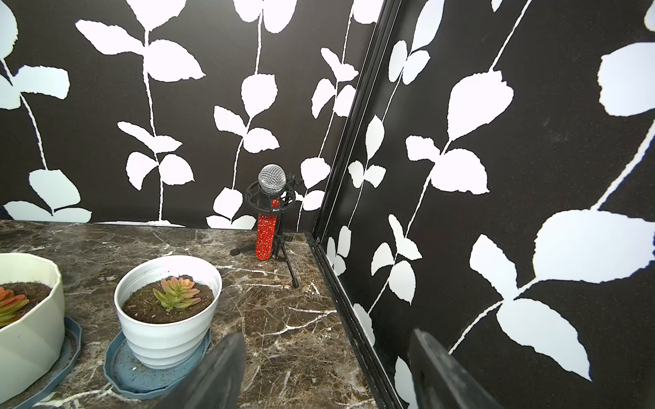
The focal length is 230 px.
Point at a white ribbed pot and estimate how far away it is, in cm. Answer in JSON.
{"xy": [162, 344], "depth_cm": 30.0}
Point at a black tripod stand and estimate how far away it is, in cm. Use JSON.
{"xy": [260, 200], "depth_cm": 44.6}
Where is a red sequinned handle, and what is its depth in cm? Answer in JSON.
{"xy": [267, 222], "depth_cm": 48.8}
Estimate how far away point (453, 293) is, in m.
0.384
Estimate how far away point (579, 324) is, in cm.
25.4
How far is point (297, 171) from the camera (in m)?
0.692
